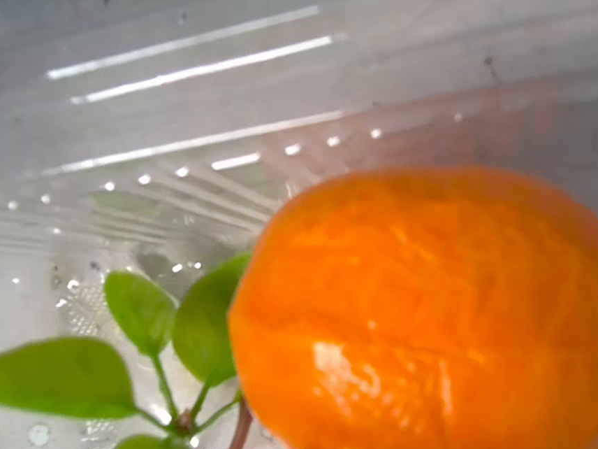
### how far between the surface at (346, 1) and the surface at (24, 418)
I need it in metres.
0.140

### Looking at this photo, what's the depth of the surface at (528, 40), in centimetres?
10.5

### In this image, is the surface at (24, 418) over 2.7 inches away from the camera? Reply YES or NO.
YES

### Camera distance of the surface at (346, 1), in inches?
4.6

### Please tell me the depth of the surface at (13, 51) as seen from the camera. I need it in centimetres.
14.5

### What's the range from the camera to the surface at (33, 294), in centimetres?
14.5

